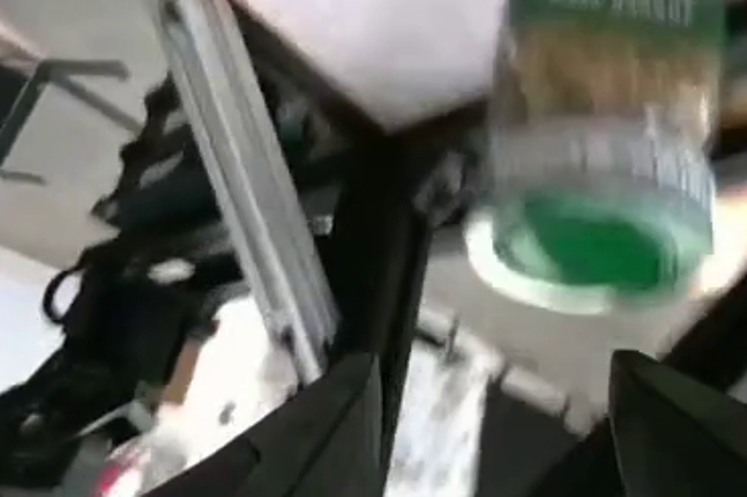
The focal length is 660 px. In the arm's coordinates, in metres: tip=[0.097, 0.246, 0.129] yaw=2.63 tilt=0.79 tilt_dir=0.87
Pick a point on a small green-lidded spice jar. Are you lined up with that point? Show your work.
Small green-lidded spice jar: pixel (603, 90)
Going straight down, the gripper lands at: (528, 245)
Error right in the image ≈ 0.009 m
Error up in the image ≈ 0.013 m
Image right, in the arm's axes = (cos(yaw), sin(yaw)) = (cos(2.63), sin(2.63)) = (-0.872, 0.490)
Image up, in the arm's axes = (-sin(yaw), cos(yaw)) = (-0.490, -0.872)
Move = error right × image right + error up × image up = 0.009 × (-0.872, 0.490) + 0.013 × (-0.490, -0.872) = (-0.014, -0.007) m
Target = tip + move = (0.097, 0.246) + (-0.014, -0.007) = (0.083, 0.239) m
Length of the move = √((-0.014)² + (-0.007)²) = 0.016 m
Lined up (within 0.02 m)? 0.016 < 0.02, so yes
